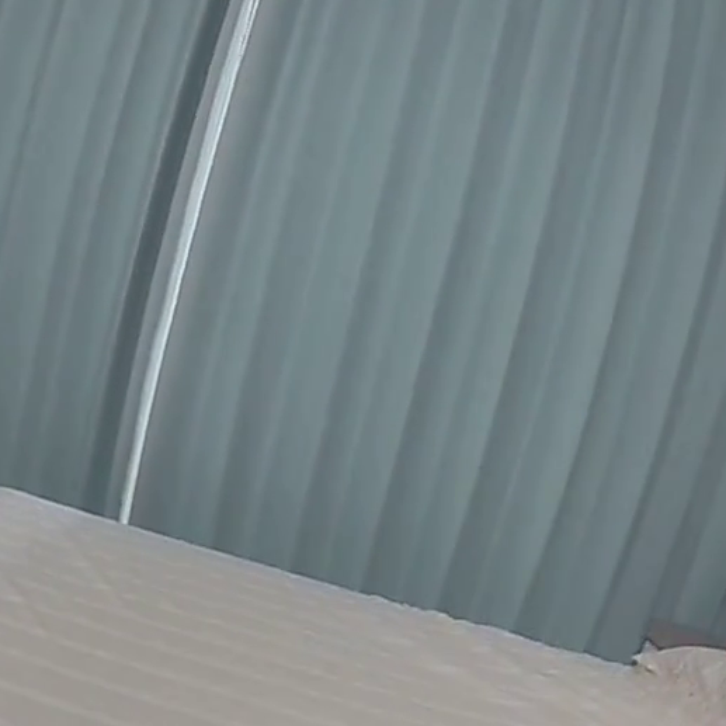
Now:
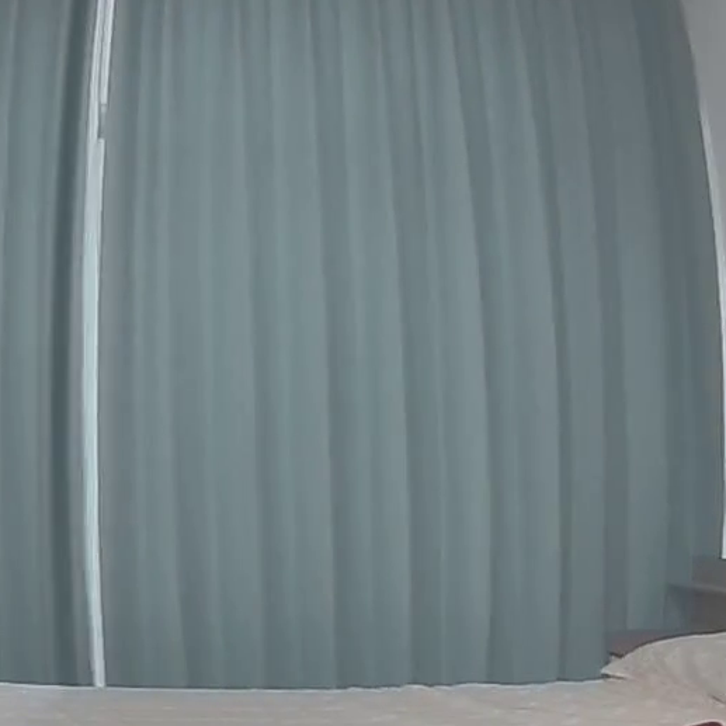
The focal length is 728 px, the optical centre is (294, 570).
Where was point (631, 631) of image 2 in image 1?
[676, 624]
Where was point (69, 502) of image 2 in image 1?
[141, 324]
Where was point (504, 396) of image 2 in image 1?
[625, 343]
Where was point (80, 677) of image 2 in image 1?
[106, 505]
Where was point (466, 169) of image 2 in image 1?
[657, 91]
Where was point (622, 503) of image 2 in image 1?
[710, 493]
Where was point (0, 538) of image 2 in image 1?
[62, 344]
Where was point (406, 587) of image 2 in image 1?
[462, 509]
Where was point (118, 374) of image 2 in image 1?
[227, 204]
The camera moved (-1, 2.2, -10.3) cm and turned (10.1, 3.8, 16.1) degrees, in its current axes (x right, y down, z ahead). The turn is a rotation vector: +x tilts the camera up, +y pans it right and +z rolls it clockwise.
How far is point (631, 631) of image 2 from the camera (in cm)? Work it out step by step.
Same point in image 1: (676, 624)
Lens distortion: too large to triangulate
Depth by eye ≈ 198.0 cm
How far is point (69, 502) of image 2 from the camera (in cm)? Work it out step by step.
Same point in image 1: (141, 324)
Lens distortion: too large to triangulate
Depth by eye ≈ 186.9 cm
